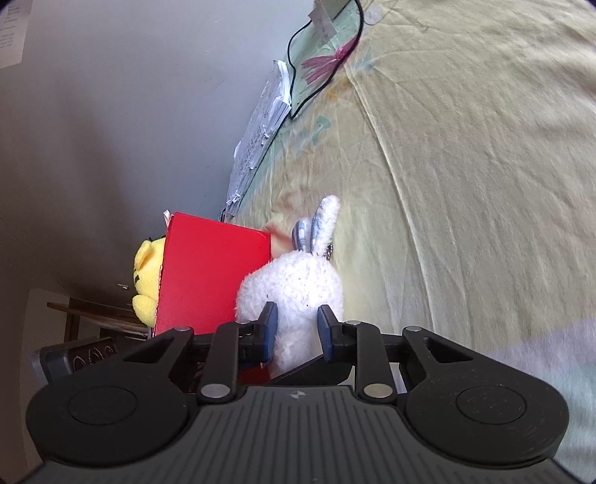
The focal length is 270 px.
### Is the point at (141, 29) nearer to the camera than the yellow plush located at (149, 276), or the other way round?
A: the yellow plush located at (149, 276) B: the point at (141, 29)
A: the yellow plush located at (149, 276)

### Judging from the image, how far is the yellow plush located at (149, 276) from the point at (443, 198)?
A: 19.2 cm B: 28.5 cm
B: 28.5 cm

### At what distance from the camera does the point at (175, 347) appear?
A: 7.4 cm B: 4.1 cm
A: 7.4 cm

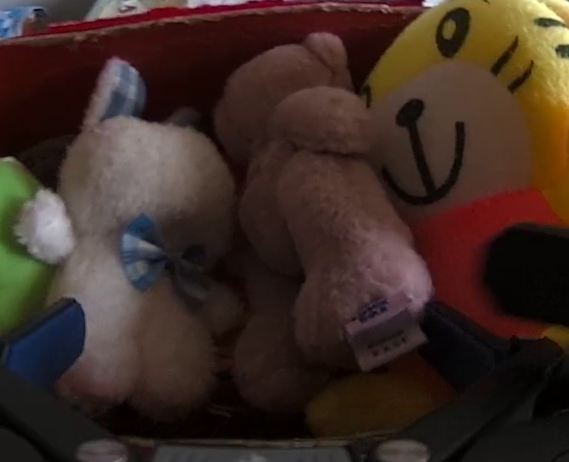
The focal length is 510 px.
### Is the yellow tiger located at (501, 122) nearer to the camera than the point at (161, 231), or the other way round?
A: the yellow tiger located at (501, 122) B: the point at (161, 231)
A: the yellow tiger located at (501, 122)

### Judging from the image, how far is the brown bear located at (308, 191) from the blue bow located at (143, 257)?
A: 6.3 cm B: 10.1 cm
A: 6.3 cm

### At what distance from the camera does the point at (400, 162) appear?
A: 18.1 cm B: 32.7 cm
A: 18.1 cm

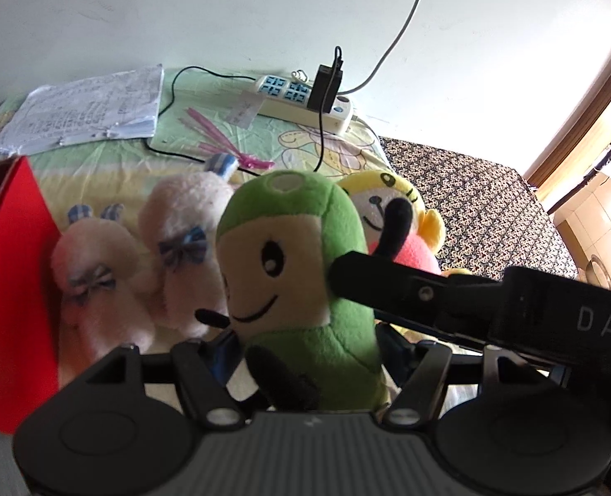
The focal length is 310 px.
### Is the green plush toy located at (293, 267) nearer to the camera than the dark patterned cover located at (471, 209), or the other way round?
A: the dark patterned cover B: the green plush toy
B: the green plush toy

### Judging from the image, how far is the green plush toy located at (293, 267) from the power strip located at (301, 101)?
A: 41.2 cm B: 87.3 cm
A: 41.2 cm

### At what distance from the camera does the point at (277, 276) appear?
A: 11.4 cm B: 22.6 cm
A: 11.4 cm

